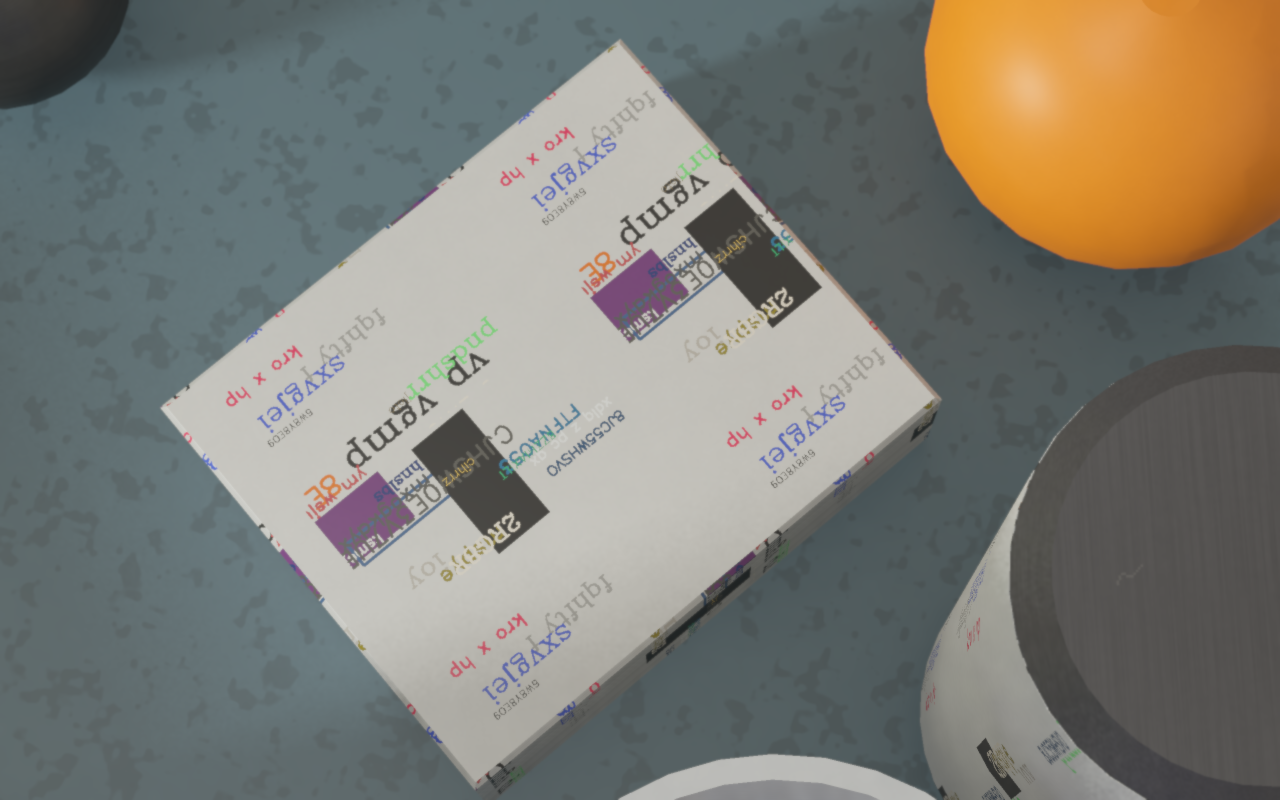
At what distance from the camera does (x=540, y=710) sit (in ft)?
1.34

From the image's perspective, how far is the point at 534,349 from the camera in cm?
42.0

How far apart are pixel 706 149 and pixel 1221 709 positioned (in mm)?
154

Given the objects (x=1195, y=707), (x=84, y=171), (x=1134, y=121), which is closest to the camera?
(x=1195, y=707)

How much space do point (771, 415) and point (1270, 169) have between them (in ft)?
0.26

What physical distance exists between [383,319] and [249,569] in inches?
1.93

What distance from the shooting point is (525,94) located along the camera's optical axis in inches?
18.03

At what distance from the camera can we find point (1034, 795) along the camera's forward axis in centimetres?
35.0

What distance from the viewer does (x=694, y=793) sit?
337mm

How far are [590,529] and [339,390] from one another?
0.04 metres

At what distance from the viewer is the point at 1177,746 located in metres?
0.30

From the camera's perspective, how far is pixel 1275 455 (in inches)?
12.04

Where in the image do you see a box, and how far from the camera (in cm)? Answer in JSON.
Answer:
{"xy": [555, 418], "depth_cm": 41.7}

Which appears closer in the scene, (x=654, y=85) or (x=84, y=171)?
(x=654, y=85)

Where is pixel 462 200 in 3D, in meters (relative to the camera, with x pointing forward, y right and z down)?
(0.425, -0.027, -0.030)

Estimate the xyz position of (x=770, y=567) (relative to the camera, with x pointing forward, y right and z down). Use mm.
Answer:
(437, 20, 26)

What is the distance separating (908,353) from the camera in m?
0.45

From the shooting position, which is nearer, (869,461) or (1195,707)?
(1195,707)
